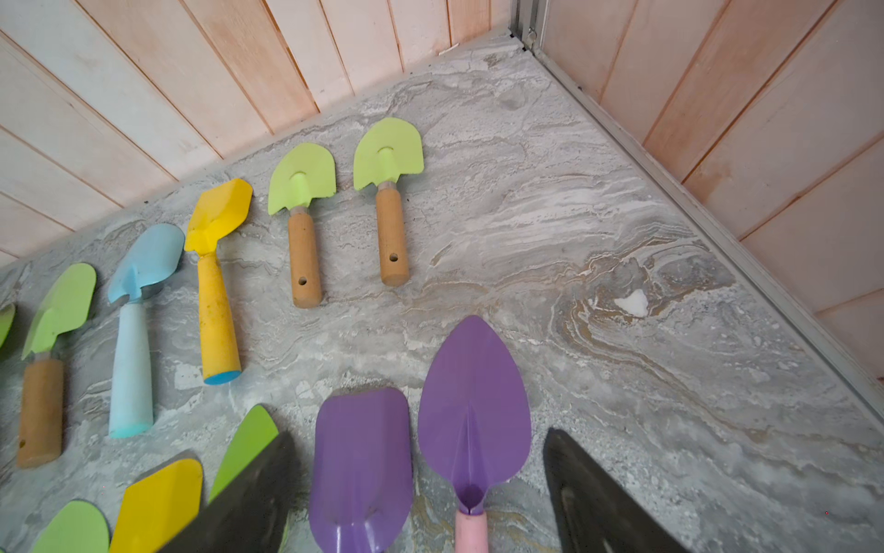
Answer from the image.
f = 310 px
Distance from the end of the fingers to the pink handle at [472, 535], please. (Unit: centimeters)
Answer: About 12.3 cm from the pink handle at [472, 535].
You're looking through the wrist camera. How would you move to aim straight at the square purple shovel at [361, 460]? (Unit: centimeters)
Answer: 4.2 cm left and 10.5 cm down to line up with the square purple shovel at [361, 460].
Forward distance along the approach axis, fingertips to the square purple shovel at [361, 460]? (Unit: centimeters)
Answer: The square purple shovel at [361, 460]: 6.7 cm.
